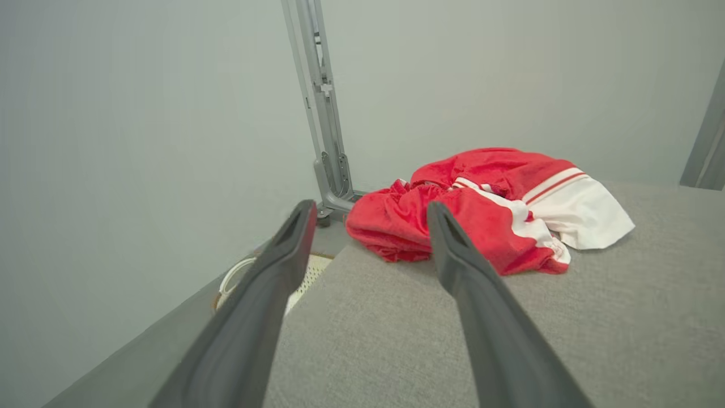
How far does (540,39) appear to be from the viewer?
628 millimetres

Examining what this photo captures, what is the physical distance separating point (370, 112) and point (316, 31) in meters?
0.314

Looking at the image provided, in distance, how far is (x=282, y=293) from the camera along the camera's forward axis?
7.4 centimetres

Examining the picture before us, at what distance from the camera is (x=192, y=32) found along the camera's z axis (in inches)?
24.37

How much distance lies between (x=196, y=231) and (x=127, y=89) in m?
0.352

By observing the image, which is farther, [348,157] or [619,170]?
[348,157]

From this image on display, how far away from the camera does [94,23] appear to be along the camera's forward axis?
0.476 m

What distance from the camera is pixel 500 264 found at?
10.59 inches

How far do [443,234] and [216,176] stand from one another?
75.9 centimetres

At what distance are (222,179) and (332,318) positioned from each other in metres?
0.592

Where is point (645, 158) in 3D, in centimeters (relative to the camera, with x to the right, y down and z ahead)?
(66.4, -8.4, 62.0)

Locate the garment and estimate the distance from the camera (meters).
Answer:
(481, 210), 0.292 meters

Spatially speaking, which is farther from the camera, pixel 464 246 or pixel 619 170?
pixel 619 170

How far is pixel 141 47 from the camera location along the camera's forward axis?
1.794 ft

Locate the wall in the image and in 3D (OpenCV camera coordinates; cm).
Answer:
[114, 142], at (-50.2, -10.6, 54.3)

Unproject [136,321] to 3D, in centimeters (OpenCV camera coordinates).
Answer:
(-52.3, 29.3, 61.9)

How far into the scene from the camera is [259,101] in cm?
79.1

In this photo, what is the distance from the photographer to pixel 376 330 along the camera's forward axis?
26.3 cm

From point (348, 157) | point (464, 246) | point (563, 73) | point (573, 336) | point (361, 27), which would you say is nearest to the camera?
point (464, 246)
